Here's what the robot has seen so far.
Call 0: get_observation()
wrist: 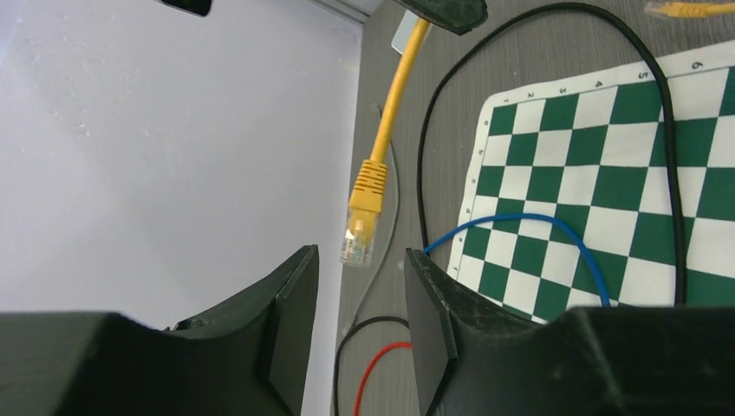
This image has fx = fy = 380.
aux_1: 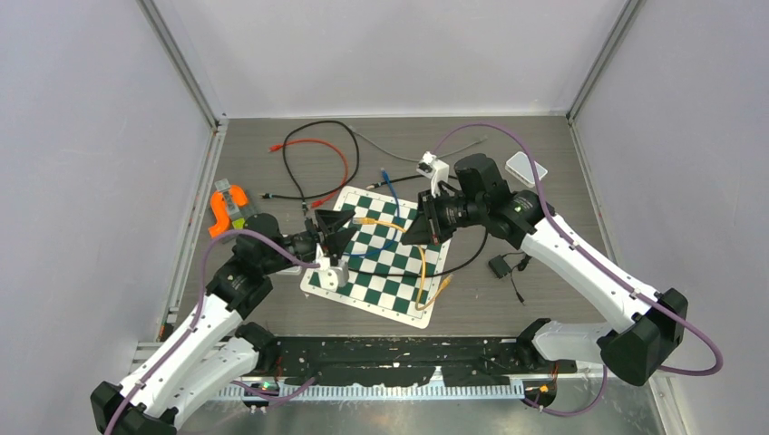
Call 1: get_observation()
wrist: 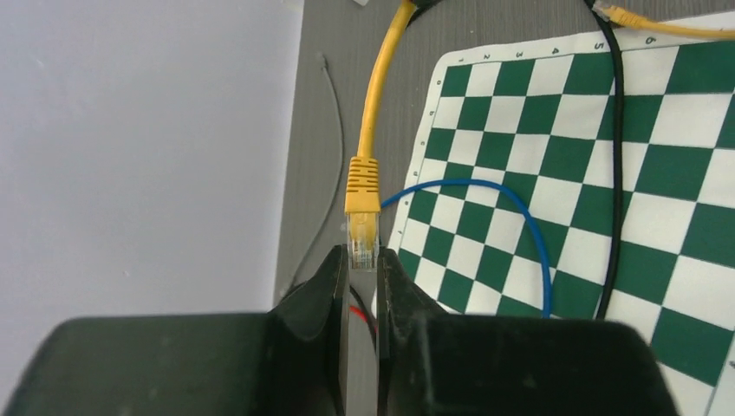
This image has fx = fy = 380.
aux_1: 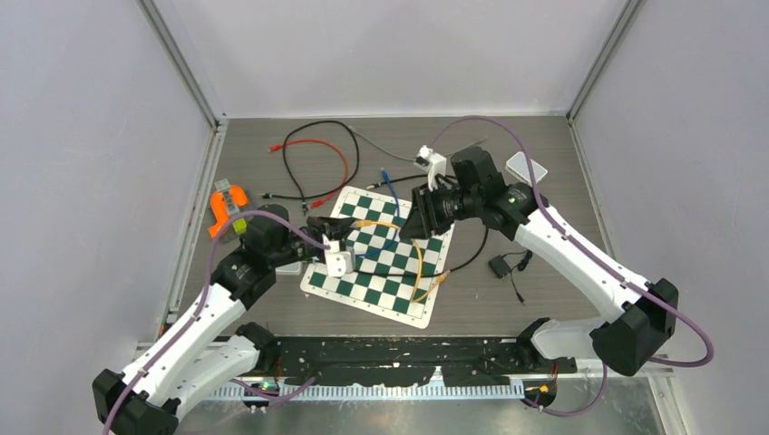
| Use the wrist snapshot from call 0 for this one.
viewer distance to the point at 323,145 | 79.9 cm. |
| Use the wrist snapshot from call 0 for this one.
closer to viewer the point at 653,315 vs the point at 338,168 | The point at 653,315. |
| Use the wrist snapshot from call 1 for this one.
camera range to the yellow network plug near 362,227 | 13.9 cm. |
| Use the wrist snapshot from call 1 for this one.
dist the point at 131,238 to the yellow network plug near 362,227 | 55.9 cm. |
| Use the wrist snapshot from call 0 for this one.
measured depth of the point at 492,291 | 40.9 cm. |
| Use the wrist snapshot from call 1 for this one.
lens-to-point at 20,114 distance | 49.8 cm. |
